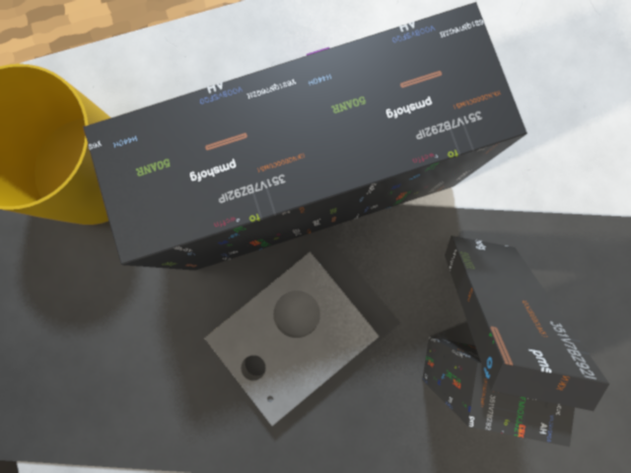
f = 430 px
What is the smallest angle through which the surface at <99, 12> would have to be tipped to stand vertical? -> 90°.
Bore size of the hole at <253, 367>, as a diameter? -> 0.8in.
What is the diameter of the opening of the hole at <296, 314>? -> 1.5in.
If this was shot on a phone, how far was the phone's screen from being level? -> 6°.
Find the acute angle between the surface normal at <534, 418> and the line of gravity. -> 0°.
